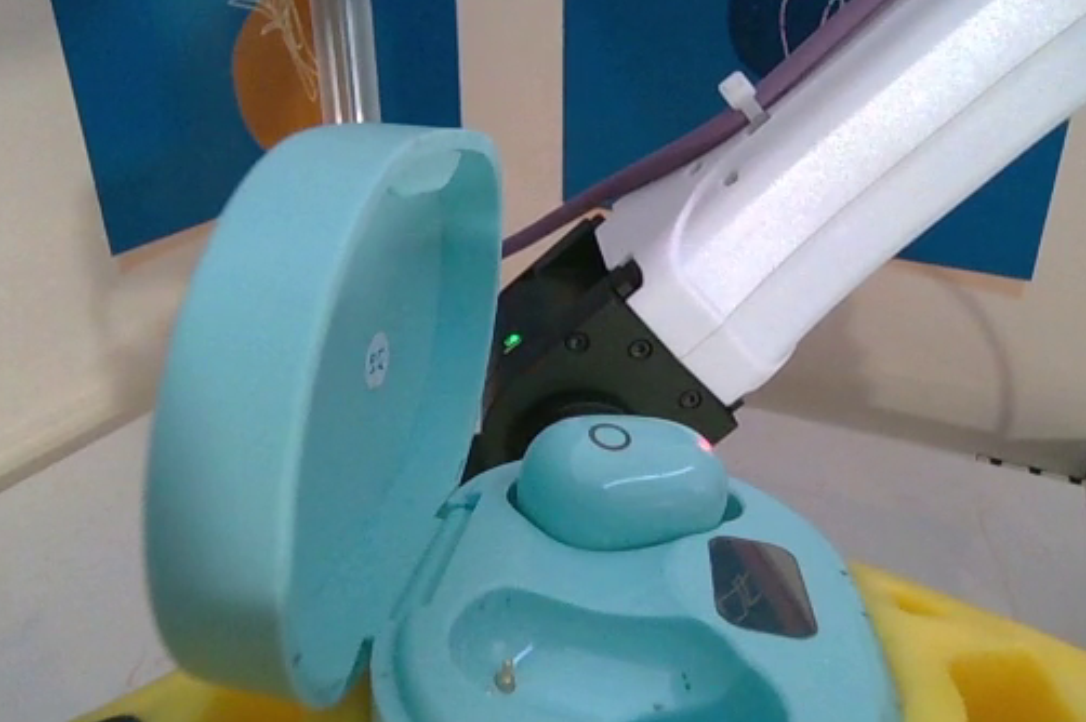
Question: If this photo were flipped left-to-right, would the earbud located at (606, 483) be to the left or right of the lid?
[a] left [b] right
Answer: [a]

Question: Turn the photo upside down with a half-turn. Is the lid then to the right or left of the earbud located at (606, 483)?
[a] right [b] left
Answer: [a]

